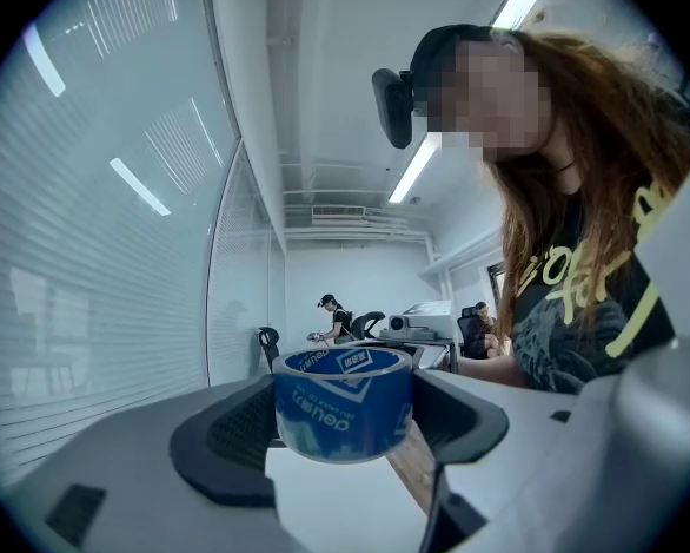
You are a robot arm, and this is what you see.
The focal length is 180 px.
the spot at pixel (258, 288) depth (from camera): 59.1 inches.
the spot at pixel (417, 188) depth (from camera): 113.6 inches.
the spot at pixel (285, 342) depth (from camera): 99.3 inches.
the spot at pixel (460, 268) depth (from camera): 123.1 inches.
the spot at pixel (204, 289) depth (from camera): 26.0 inches.
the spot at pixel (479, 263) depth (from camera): 106.8 inches.
